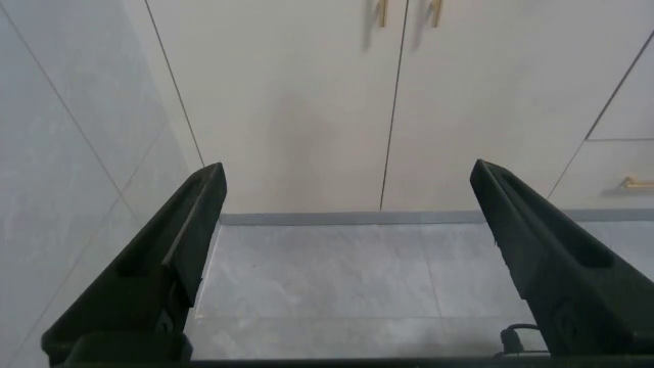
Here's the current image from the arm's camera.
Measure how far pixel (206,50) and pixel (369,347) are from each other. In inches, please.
About 26 inches.
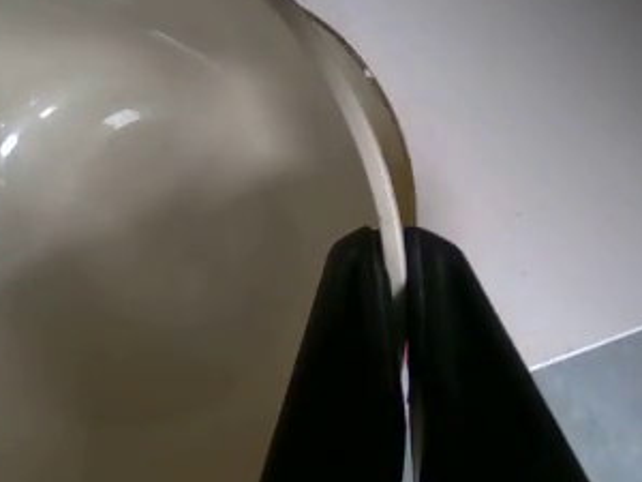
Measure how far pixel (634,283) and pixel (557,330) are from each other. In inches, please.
About 1 inch.
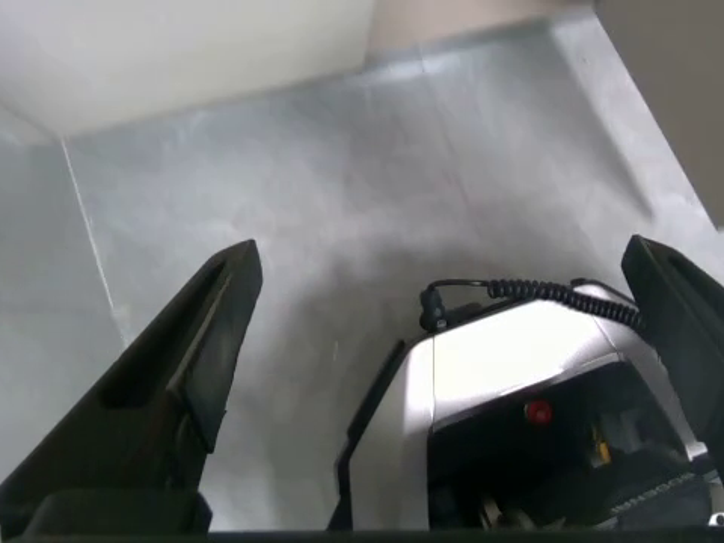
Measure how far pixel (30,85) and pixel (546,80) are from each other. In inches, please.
About 29 inches.
